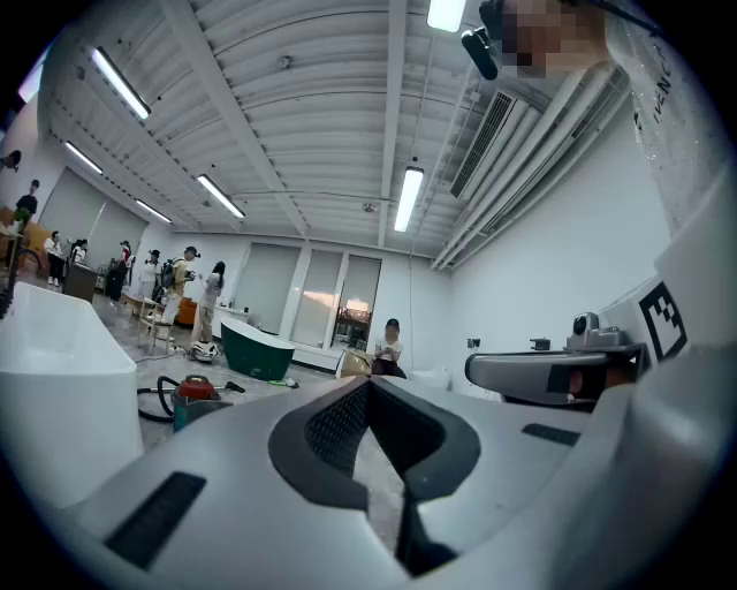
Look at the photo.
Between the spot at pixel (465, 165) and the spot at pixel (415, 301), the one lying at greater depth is the spot at pixel (415, 301).
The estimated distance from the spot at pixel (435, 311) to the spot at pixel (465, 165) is 9.0 feet.
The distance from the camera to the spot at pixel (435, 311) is 11.5 feet.
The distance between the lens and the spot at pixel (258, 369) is 6.8 feet.
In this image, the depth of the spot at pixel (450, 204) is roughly 7.4 feet.
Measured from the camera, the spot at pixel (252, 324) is 11.7 feet away.
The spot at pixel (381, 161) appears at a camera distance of 6.1 feet.
